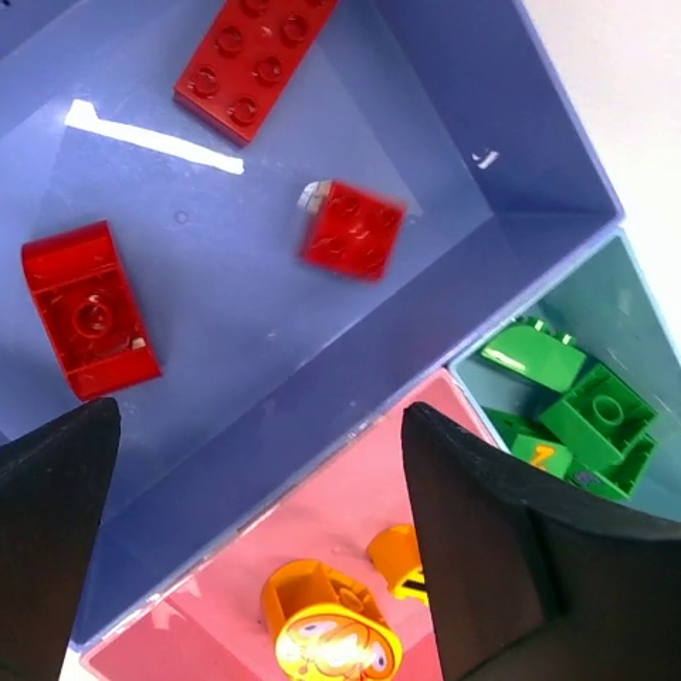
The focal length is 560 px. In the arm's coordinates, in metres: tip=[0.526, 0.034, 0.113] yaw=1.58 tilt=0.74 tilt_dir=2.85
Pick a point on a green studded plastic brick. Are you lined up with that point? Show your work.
Green studded plastic brick: at (602, 417)
Spot straight below the gripper: (212, 355)
Gap right in the image ≈ 0.155 m
Gap up in the image ≈ -0.025 m
Image right, in the arm's axes = (cos(yaw), sin(yaw)) = (cos(1.58), sin(1.58)) = (-0.009, 1.000)
Image up, in the arm's axes = (-sin(yaw), cos(yaw)) = (-1.000, -0.009)
Move = gap right × image right + gap up × image up = 0.155 × (-0.009, 1.000) + (-0.025) × (-1.000, -0.009) = (0.024, 0.155) m
Target = tip + move = (0.526, 0.034) + (0.024, 0.155) = (0.550, 0.189) m
Length of the move = √(0.024² + 0.155²) = 0.157 m
Lined up (within 0.02 m)? 0.157 ≥ 0.02, so no
